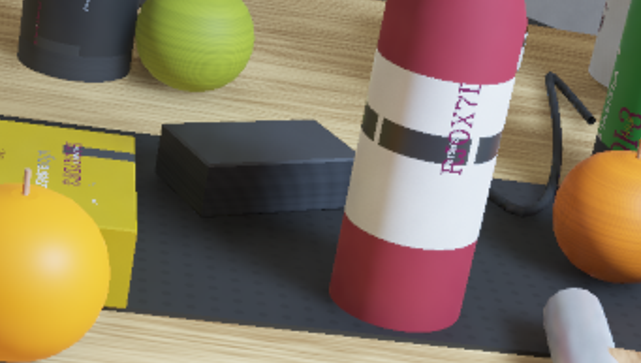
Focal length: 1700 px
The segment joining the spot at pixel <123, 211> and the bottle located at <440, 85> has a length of 14.2 cm.
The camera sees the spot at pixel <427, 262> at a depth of 72.7 cm.
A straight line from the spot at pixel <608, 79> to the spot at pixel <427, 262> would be 43.0 cm long.
